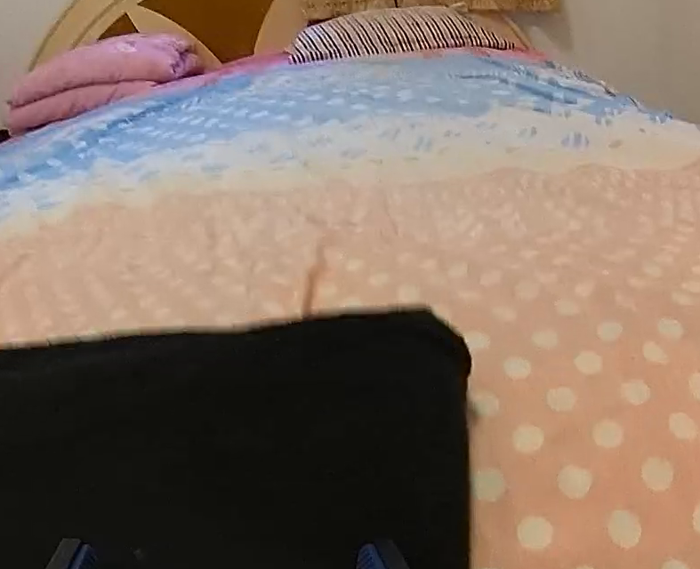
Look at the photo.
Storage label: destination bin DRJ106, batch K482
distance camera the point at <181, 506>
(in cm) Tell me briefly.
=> About 12.3 cm.
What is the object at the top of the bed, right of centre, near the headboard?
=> A striped pillow
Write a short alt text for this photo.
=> Dark cloth on a colourful polka-dot bed
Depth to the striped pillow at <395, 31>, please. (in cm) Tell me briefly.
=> About 143.5 cm from the camera.
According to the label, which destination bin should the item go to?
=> DRJ106
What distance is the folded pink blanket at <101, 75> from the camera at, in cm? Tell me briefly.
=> Estimated at 141.2 cm.
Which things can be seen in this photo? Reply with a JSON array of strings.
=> ["bed", "headboard", "pillow", "folded pink bedding", "polka-dot bedsheet", "black cloth"]
